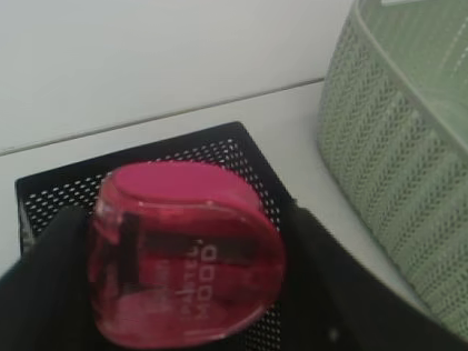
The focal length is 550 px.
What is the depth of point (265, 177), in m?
0.161
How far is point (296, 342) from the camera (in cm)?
10.0
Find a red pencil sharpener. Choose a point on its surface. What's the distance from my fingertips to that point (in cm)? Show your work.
Where the fingertips would meet: pixel (185, 247), depth ≈ 12.0 cm
Red pencil sharpener: pixel (188, 254), depth ≈ 10.5 cm
Ahead = object depth − fingertip depth = 10.5 − 12.0 = -1.5 cm
Right of the fingertips ≈ 0.0 cm
Down from the fingertips ≈ -0.3 cm
Total distance = √(ahead² + right² + down²) = √((-1.5)² + 0.0² + (-0.3)²) = 1.5 cm
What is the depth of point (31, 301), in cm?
8.1
